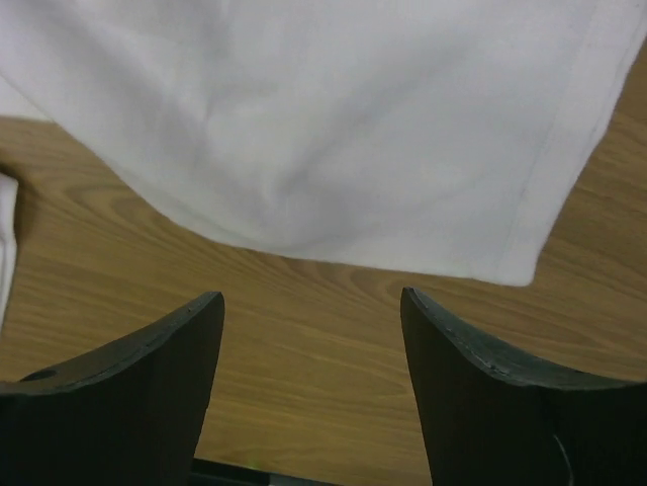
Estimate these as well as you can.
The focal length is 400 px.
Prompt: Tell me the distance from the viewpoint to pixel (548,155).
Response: 19.1 centimeters or so.

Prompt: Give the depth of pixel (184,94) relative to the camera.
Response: Pixel (184,94) sits about 17.0 centimeters away.

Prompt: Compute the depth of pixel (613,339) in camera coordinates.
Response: 25.8 centimeters from the camera.

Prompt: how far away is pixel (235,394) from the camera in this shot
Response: It's 26.7 centimeters away.

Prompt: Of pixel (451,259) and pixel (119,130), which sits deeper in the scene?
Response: The farther one is pixel (451,259).

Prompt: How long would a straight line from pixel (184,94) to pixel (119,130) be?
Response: My estimate is 3.4 centimeters.

